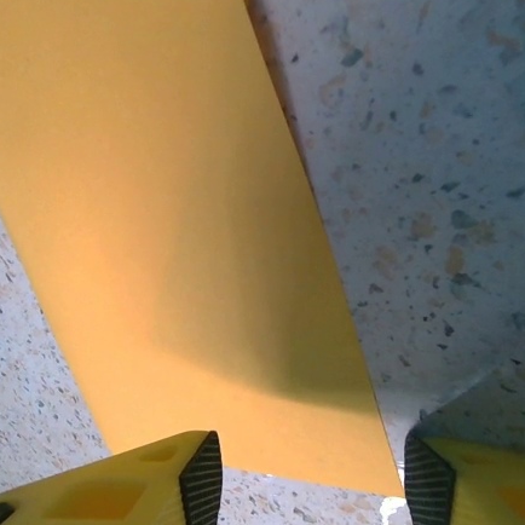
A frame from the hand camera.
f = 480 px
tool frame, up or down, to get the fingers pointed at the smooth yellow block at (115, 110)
You'd move up.

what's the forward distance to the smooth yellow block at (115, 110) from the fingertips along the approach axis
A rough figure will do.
I'd say 3 cm.

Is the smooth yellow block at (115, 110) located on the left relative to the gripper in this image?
Yes

